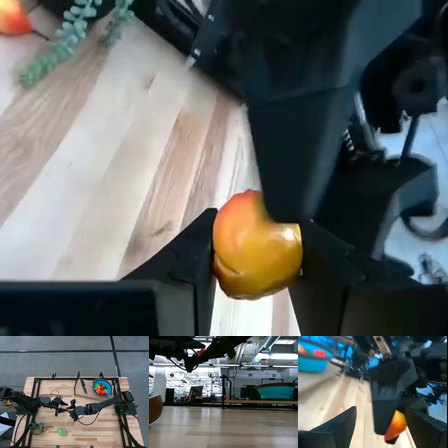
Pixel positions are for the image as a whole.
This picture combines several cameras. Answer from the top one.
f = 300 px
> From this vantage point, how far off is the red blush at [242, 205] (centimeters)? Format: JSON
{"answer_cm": 7.9}
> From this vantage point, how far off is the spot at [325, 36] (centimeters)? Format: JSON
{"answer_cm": 8.3}
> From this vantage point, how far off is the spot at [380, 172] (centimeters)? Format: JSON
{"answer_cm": 13.6}
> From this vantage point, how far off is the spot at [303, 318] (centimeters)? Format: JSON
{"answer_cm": 8.2}
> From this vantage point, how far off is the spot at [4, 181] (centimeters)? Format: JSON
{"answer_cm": 21.9}
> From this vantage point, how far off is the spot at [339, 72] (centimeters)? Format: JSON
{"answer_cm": 7.9}
